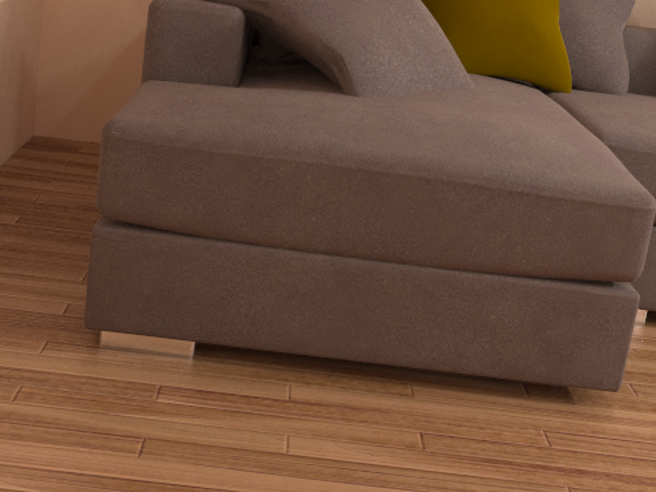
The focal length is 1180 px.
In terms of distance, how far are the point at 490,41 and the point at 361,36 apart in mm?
862

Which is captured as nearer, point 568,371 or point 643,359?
point 568,371

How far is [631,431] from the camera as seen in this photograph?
272 cm

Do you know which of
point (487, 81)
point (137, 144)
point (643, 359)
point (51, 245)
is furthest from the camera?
point (487, 81)

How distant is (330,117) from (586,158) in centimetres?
62

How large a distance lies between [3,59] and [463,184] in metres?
2.06

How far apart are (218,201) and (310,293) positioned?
0.98 ft

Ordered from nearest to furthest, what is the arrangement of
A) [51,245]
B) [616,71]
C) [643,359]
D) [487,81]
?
[643,359] → [51,245] → [487,81] → [616,71]

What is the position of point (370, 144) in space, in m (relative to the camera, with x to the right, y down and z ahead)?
(0.10, -0.23, 2.66)

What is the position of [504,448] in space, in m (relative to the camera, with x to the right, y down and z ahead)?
(0.38, 0.43, 2.54)

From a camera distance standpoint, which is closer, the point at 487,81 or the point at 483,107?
the point at 483,107

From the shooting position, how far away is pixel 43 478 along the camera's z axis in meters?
2.16

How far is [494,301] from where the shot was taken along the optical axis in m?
2.72

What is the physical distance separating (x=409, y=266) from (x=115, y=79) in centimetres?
232

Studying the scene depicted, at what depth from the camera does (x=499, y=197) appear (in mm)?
2642

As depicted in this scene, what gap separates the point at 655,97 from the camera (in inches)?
162

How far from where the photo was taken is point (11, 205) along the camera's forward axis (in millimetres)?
3753

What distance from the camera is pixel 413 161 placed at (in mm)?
2629

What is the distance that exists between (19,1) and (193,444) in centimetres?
234

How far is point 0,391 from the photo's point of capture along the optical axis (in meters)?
2.48

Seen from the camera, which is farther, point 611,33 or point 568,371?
point 611,33

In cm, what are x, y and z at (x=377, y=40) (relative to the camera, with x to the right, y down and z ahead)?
(13, -55, 316)

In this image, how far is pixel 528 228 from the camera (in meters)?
2.66
